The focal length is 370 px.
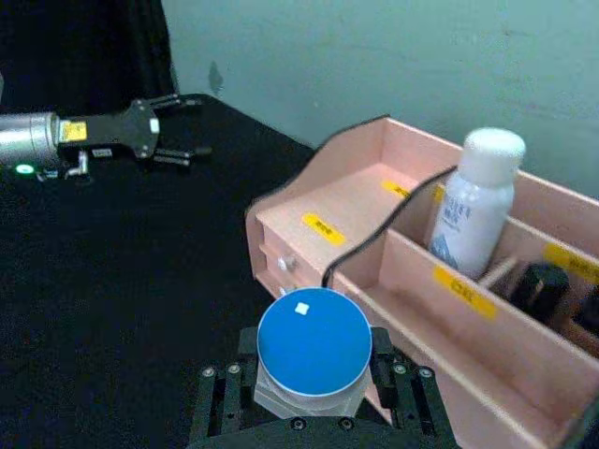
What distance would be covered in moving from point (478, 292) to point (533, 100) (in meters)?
0.224

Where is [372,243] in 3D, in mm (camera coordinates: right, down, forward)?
(60, 15, 294)

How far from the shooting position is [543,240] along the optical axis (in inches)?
10.12

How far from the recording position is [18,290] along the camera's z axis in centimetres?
39.5

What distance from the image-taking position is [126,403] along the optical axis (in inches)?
11.61

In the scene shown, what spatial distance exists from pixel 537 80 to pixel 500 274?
8.09 inches

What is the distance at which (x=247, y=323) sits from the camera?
354mm

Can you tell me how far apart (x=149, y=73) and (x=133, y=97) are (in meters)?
0.077

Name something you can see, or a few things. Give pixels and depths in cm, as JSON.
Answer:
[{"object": "facial cleanser", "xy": [477, 200], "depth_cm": 23.9}, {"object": "tiered storage box", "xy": [346, 200], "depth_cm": 37.0}, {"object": "watermelon frost", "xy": [314, 347], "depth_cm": 14.6}]

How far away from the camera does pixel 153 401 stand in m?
0.296

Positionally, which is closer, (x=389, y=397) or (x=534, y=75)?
(x=389, y=397)

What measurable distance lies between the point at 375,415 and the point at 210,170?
0.433 metres

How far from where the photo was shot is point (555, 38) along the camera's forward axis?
0.319 meters

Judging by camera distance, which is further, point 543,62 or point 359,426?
point 543,62

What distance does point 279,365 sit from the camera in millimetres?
144

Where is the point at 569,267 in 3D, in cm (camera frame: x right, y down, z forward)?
(18.5, 2.9, 24.8)

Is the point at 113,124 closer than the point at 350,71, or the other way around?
the point at 113,124

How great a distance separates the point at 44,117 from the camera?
36.4cm
